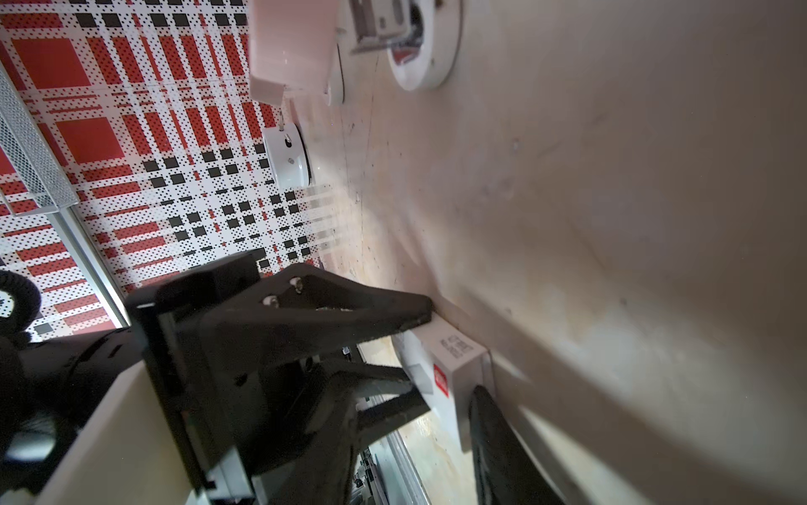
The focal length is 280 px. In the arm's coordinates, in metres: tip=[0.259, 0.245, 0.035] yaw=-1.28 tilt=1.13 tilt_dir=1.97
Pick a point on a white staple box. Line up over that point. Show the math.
White staple box: at (458, 360)
Going straight down, the gripper lands at: (475, 373)
Error right in the picture: about 0.001 m
Error up in the picture: about 0.014 m
Picture right, in the arm's axes = (cos(yaw), sin(yaw)) = (cos(-1.28), sin(-1.28)) = (0.287, -0.958)
Picture up, in the arm's axes = (-sin(yaw), cos(yaw)) = (0.958, 0.287)
Move = error right * picture right + error up * picture up = 0.001 * (0.287, -0.958) + 0.014 * (0.958, 0.287) = (0.014, 0.003) m
Goal = tip + move = (0.259, 0.245) + (0.014, 0.003) = (0.273, 0.248) m
Distance to move = sqrt(0.014^2 + 0.003^2) = 0.014 m
Lined up to begin with (within 0.02 m)? 0.014 < 0.02, so yes
